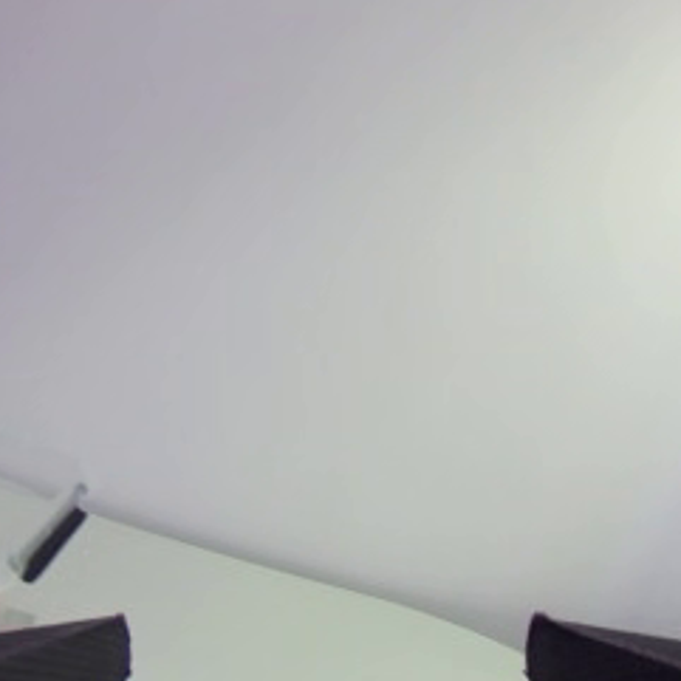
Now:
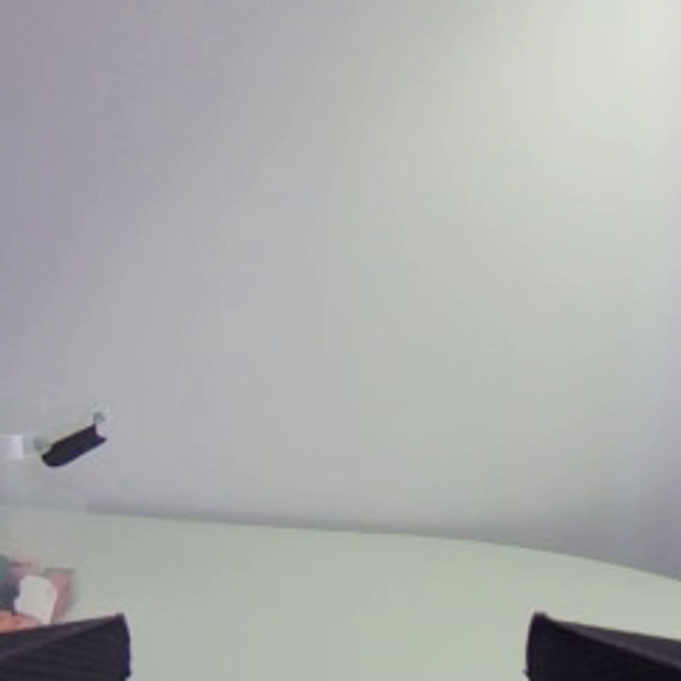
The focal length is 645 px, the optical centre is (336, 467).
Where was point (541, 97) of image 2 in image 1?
[647, 183]
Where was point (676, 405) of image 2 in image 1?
[676, 531]
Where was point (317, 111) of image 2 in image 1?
[401, 133]
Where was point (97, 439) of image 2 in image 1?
[77, 518]
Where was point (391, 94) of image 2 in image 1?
[488, 135]
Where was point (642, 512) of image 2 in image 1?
[609, 620]
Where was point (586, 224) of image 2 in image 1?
[649, 333]
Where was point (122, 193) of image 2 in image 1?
[159, 171]
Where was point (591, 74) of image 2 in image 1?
out of view
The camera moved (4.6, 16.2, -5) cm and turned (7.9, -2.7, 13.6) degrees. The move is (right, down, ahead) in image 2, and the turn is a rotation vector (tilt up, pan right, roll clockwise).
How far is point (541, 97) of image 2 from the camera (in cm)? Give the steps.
In image 1: (647, 183)
Lens distortion: too large to triangulate
Depth by eye ≈ 70.3 cm
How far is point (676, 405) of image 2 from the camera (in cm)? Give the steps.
In image 1: (676, 531)
Lens distortion: too large to triangulate
Depth by eye ≈ 79.8 cm
